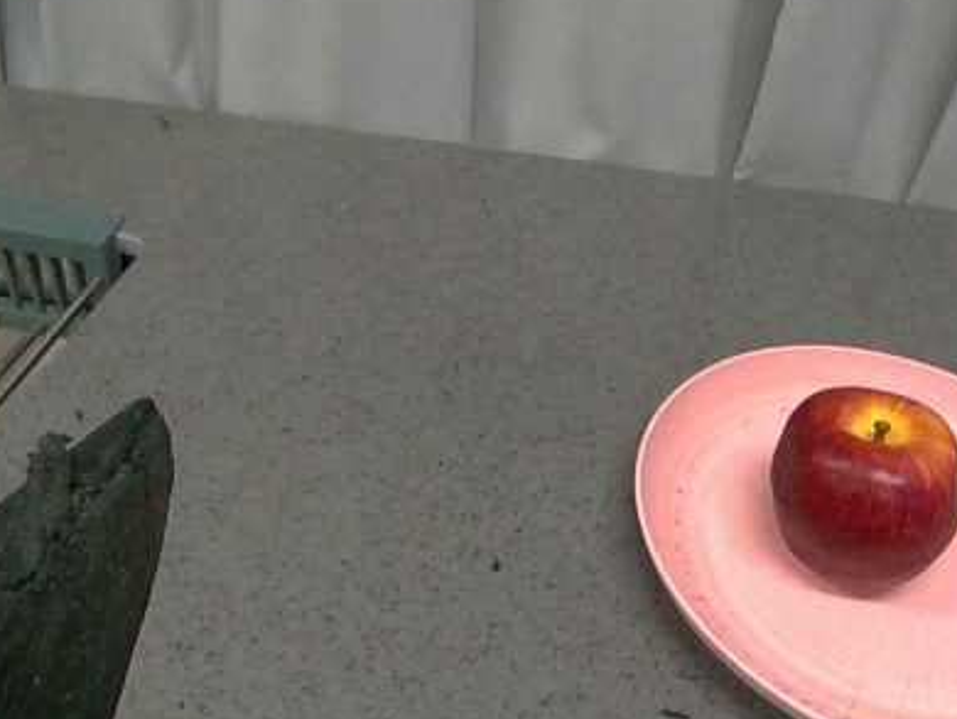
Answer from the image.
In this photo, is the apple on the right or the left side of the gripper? Right
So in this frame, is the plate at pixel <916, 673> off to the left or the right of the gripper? Right
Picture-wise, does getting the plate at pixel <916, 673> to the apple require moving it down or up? Up
